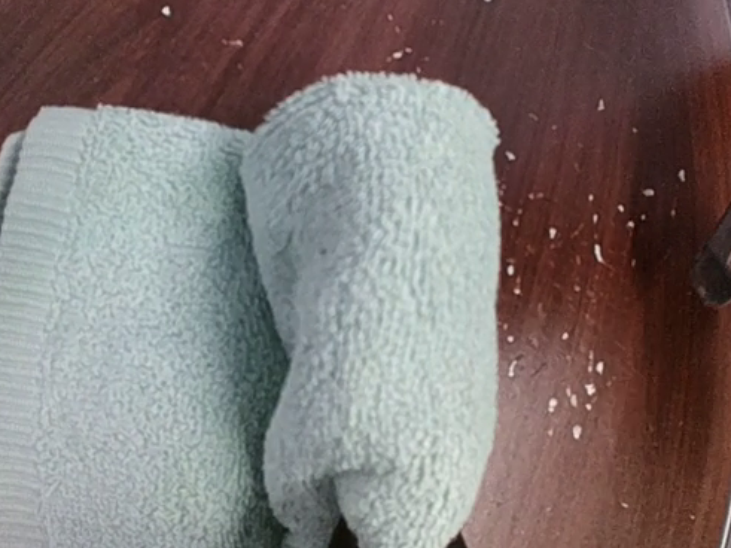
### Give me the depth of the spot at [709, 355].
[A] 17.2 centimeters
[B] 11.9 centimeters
A

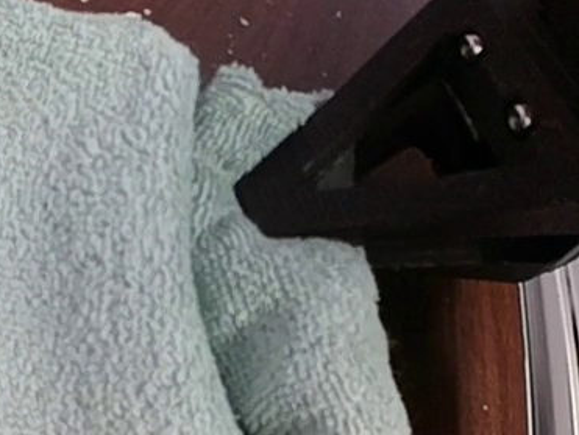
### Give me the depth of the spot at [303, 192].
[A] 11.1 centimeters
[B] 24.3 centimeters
A

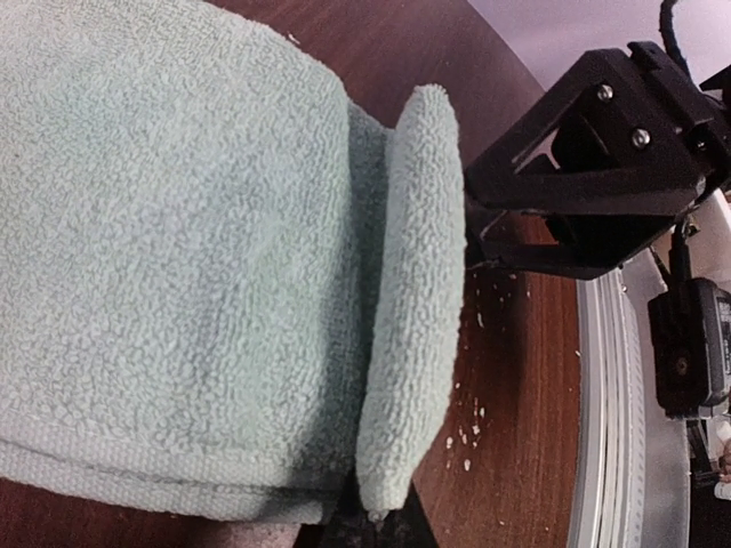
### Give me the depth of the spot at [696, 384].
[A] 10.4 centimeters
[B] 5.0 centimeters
A

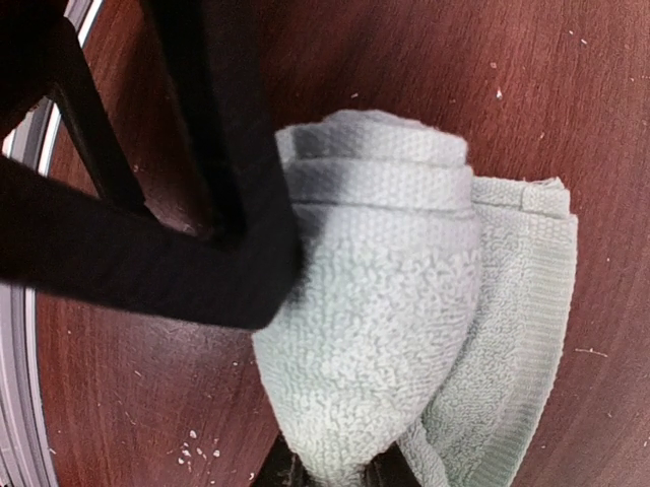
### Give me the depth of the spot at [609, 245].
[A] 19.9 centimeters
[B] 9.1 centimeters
B

